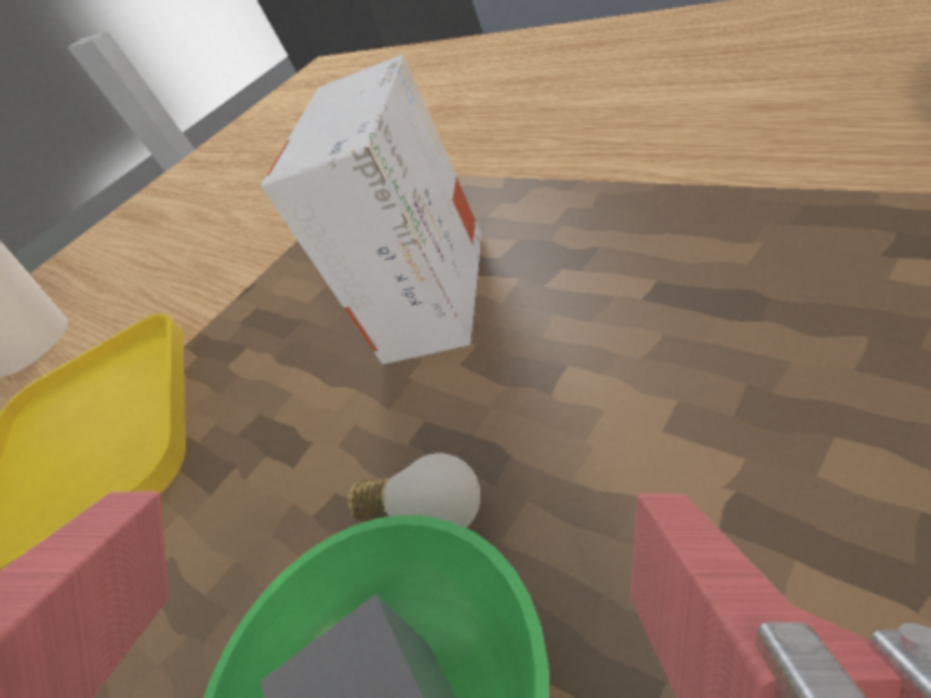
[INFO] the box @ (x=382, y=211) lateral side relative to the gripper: Left
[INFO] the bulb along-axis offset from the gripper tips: 6.7cm
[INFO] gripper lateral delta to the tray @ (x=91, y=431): Left by 18.3cm
